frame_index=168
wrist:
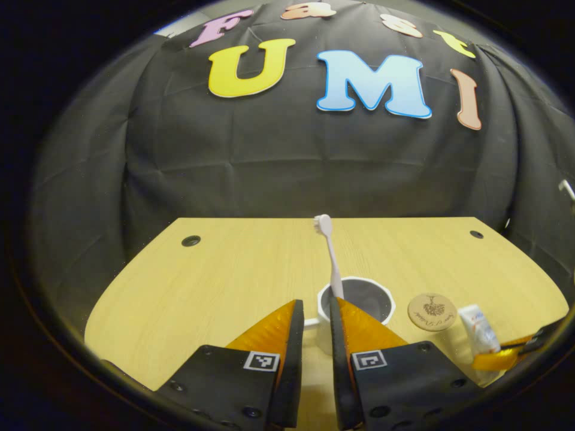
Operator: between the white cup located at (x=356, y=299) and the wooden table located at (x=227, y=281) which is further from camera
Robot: the wooden table
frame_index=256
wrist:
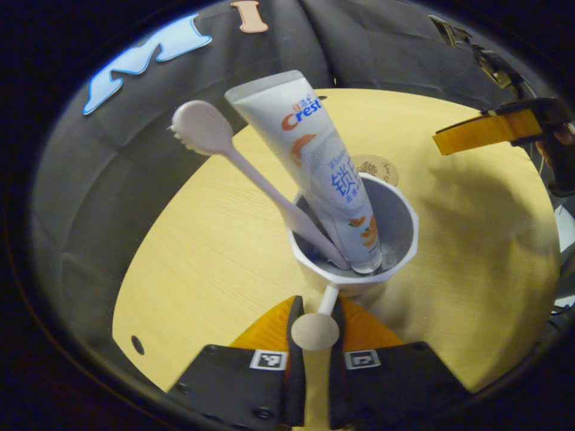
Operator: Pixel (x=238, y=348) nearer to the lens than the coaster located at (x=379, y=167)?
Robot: yes
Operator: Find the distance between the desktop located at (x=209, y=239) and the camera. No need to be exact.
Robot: 32 cm
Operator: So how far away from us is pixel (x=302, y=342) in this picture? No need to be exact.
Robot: 8 cm
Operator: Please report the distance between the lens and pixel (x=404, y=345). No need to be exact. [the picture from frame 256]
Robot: 6 cm
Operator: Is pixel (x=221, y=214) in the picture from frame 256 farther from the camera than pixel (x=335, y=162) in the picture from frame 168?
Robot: no
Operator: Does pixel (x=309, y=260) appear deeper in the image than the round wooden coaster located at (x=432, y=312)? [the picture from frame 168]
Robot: yes
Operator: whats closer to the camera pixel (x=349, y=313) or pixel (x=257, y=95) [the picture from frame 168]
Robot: pixel (x=349, y=313)
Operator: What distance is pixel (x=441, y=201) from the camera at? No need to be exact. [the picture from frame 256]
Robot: 23 cm
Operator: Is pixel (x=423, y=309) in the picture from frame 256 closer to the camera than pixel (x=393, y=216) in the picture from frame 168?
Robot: yes
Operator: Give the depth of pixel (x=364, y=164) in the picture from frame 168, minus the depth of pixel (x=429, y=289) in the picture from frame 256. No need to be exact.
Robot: 38 cm
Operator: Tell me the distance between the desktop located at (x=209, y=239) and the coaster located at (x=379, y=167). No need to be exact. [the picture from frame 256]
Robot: 34 cm
